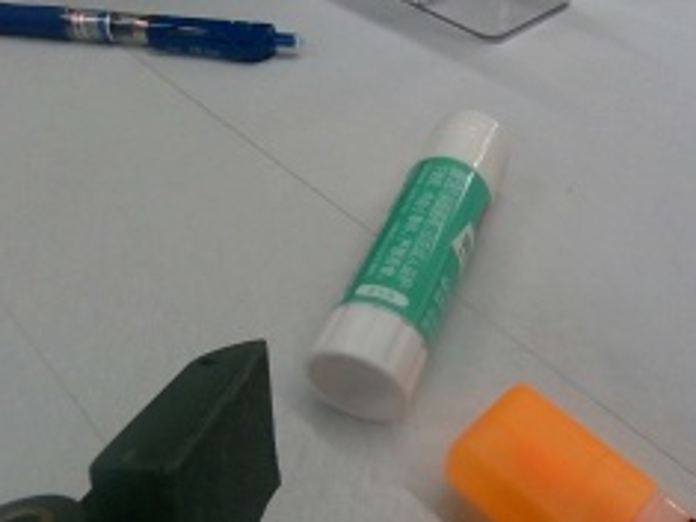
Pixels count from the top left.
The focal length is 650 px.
Given the glue stick at (368,354) and the blue pen, return the one closer to the camera.
the glue stick
To pick up the glue stick at (368,354), how wide is it across?
approx. 0.8 in
